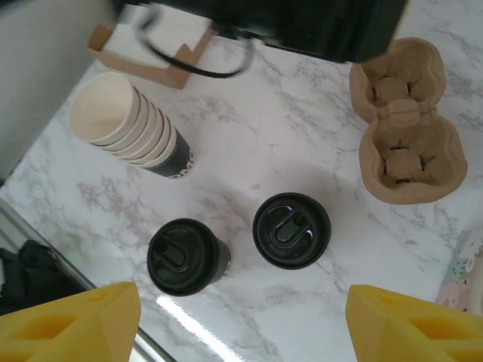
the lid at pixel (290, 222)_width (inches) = 3.5
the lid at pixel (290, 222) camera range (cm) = 33.1
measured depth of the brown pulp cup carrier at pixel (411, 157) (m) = 0.380
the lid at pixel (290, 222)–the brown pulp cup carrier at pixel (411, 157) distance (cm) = 18.8
